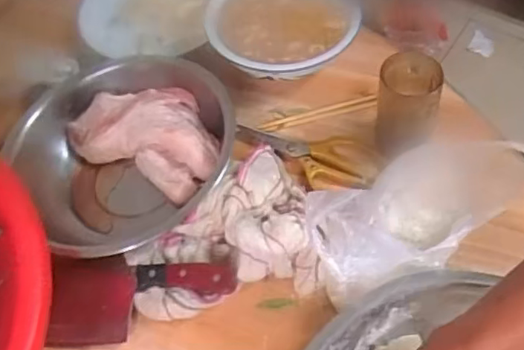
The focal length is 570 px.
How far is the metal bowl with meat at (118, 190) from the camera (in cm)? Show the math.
Edge pixels: (33, 201), (229, 95)
Physical size ≈ 28.1 cm
Apparent size = sqrt((229 - 33)^2 + (201 - 95)^2) = 223 px
Depth = focal length * physical size / apparent size = 570 * 28.1 / 223 = 71.8 cm
